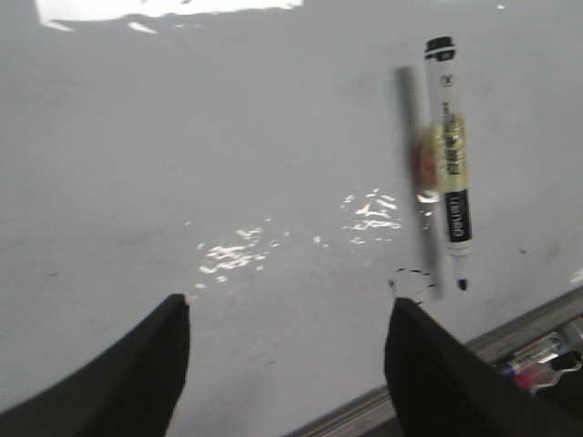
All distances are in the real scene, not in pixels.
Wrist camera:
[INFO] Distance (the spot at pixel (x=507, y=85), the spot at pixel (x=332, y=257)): 16.6 cm
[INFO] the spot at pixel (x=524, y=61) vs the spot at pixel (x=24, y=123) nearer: The spot at pixel (x=24, y=123)
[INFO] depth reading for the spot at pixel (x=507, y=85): 29.2 cm
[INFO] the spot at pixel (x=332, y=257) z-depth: 23.9 cm
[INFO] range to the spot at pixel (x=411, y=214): 26.0 cm
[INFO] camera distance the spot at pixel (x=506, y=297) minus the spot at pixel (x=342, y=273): 5.5 cm
